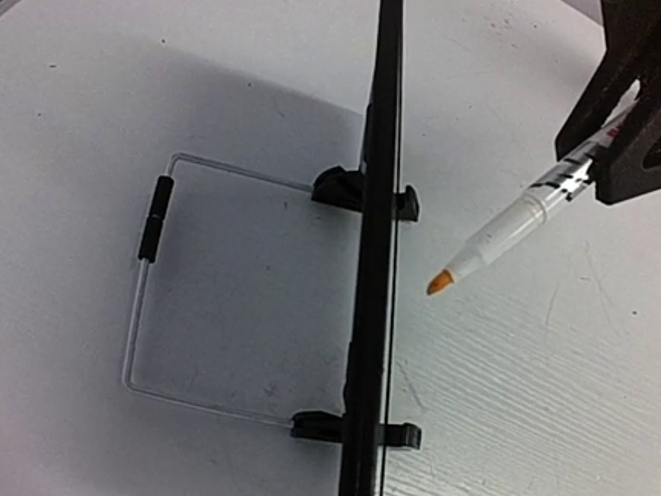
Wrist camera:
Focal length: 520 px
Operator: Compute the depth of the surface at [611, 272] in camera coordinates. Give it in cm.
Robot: The camera is 38.8 centimetres from the surface at [611, 272].
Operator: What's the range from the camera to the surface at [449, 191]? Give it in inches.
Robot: 15.2 inches, roughly.
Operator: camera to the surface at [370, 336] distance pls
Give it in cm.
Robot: The camera is 8.6 centimetres from the surface at [370, 336].
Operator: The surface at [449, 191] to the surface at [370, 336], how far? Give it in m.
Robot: Roughly 0.317 metres.
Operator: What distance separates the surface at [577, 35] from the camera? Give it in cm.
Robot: Approximately 55.4 centimetres.
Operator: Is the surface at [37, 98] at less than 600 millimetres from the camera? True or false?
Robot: True.
